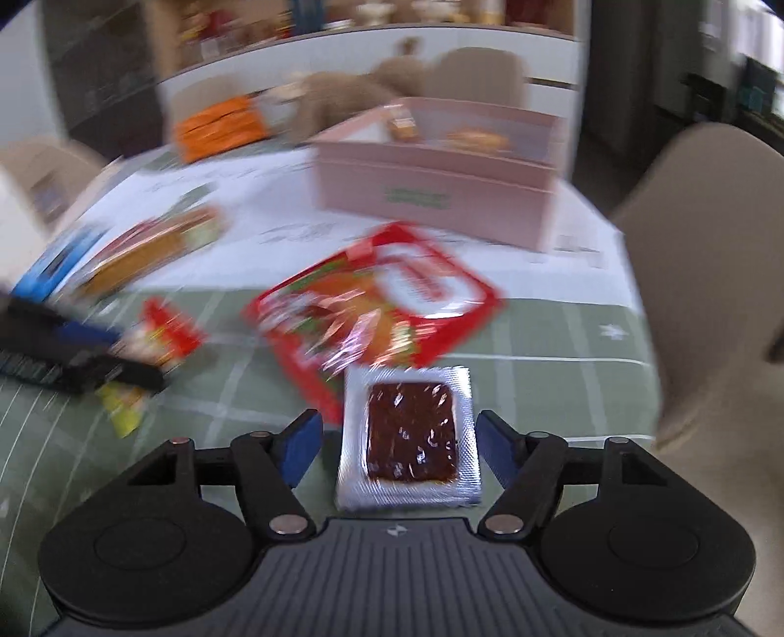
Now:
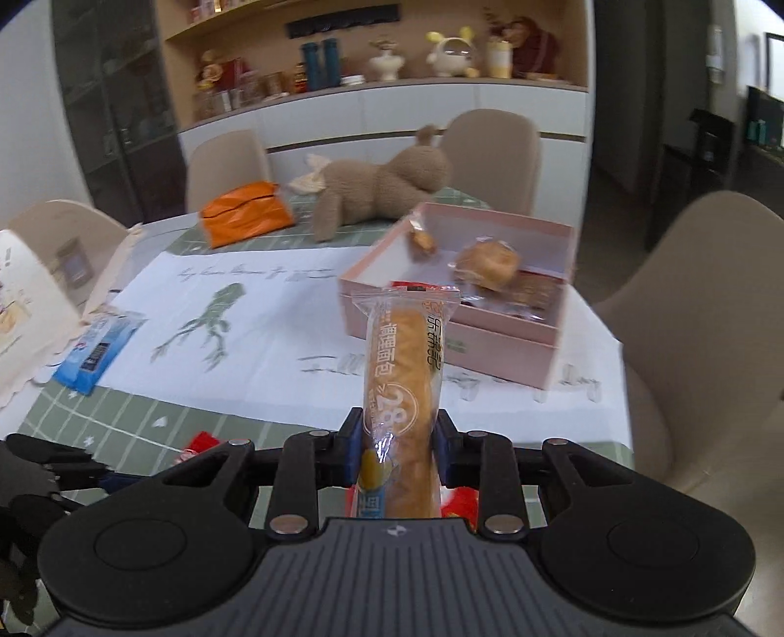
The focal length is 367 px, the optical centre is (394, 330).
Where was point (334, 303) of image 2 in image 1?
[305, 187]
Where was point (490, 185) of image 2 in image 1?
hidden
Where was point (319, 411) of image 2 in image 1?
[277, 274]
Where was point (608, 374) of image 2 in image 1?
[610, 248]
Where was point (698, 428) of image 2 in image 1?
[700, 357]
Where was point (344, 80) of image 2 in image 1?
[329, 25]
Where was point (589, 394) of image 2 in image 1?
[591, 261]
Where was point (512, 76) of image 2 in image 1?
[501, 23]
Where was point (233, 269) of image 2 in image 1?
[205, 175]
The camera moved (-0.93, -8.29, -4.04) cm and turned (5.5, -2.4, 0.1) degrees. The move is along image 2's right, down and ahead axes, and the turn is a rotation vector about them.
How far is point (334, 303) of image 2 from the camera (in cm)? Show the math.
Same point in image 1: (305, 187)
Lens distortion: too large to triangulate
Depth by eye ≈ 41.0 cm
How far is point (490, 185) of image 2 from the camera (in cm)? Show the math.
Same point in image 1: hidden, so can't triangulate
Depth by eye ≈ 81.3 cm
